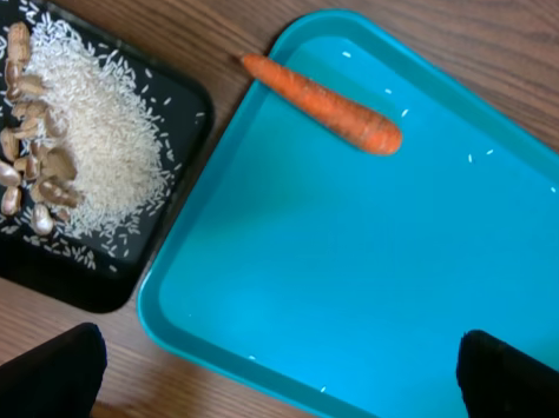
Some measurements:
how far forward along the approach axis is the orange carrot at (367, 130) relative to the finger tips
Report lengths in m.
0.20
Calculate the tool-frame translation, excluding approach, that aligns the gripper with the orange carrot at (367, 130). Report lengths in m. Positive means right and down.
[0.06, 0.00]
